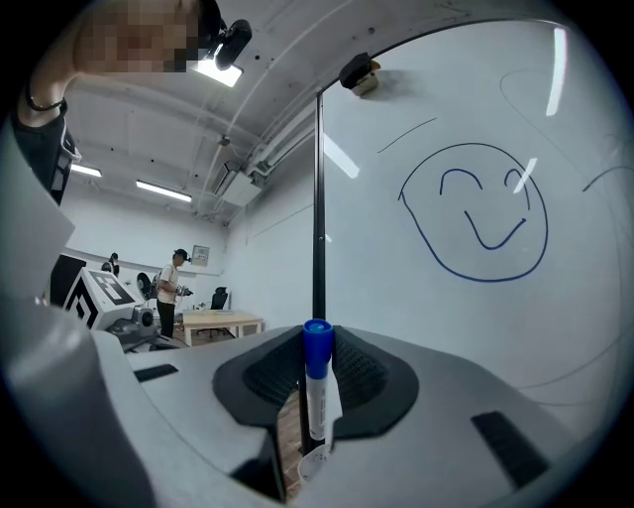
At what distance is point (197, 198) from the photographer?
119.23 inches

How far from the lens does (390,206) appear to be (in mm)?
138

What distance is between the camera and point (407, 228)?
123 millimetres

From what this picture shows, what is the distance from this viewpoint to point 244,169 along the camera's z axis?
2193mm

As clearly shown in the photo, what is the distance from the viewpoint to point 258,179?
7.797 feet

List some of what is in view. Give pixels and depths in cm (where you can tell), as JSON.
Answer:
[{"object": "marker", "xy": [315, 383], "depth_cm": 9.7}, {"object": "small white cup", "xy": [309, 465]}]

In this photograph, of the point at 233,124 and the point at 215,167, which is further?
the point at 215,167

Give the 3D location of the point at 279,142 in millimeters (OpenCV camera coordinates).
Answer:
(-451, -1306, 1524)

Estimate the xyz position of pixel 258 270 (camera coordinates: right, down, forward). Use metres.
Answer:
(-0.995, 0.314, 2.387)

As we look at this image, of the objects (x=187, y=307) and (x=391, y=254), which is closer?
(x=391, y=254)

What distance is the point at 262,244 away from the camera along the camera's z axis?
2.433 m

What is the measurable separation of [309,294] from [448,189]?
1.504m

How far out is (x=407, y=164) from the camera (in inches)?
5.08

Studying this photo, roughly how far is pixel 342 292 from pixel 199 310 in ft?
9.748

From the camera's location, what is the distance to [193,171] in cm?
243.5

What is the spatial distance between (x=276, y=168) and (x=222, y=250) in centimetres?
304.9

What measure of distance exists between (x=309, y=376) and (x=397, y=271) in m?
0.115

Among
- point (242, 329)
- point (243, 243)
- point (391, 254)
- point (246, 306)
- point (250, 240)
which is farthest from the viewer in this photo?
point (243, 243)
